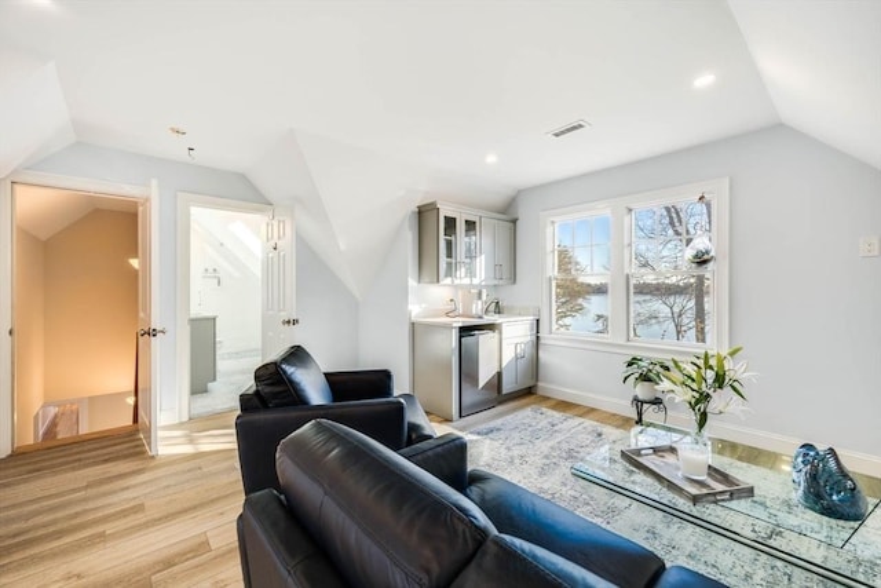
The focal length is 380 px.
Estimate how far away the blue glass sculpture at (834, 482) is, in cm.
142.6
